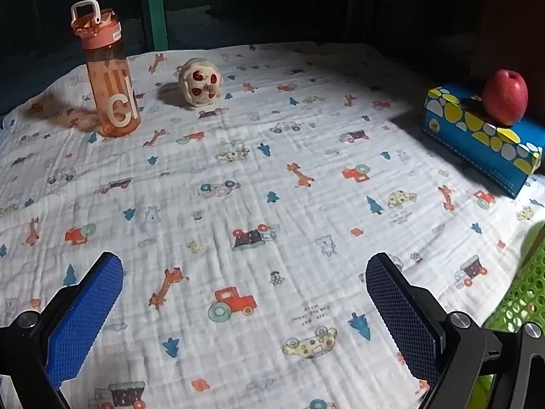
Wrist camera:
- the small crumpled white ball measured width (mm): 81
- the printed cloth vs the small crumpled white ball nearer: printed cloth
- straight-line distance the blue box at column 487, row 142 to the small crumpled white ball at column 200, row 81 (mm): 490
